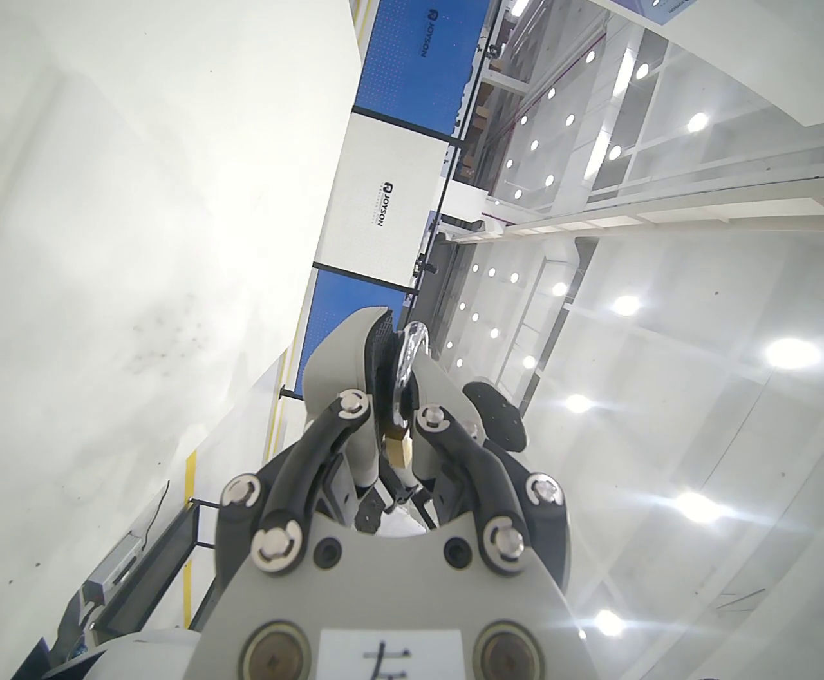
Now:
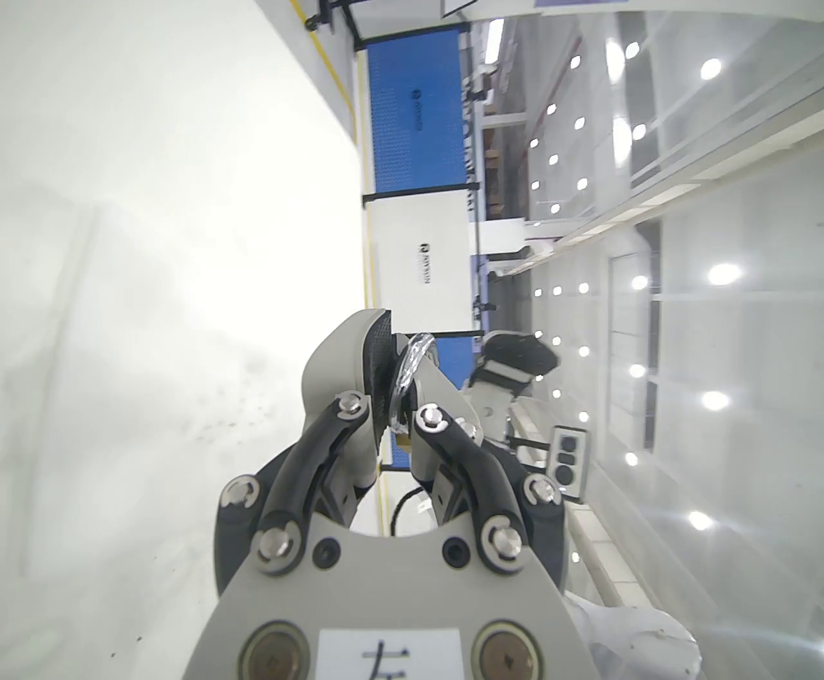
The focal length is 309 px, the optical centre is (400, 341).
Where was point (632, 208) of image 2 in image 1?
[580, 221]
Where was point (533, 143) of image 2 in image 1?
[523, 119]
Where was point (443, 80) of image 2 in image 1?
[464, 13]
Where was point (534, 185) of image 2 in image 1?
[508, 163]
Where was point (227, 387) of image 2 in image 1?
[166, 315]
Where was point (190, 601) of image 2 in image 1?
[93, 527]
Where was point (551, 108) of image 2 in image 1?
[551, 92]
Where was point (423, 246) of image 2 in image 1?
[387, 185]
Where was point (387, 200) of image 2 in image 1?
[366, 119]
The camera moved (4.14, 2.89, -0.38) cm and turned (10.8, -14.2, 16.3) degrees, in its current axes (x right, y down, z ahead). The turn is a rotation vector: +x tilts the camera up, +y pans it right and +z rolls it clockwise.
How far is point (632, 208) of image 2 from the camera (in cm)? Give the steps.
Same point in image 1: (580, 221)
Lens distortion: too large to triangulate
Depth ~ 658.5 cm
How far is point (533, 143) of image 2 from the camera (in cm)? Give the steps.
Same point in image 1: (523, 119)
Lens distortion: too large to triangulate
Depth ~ 817.1 cm
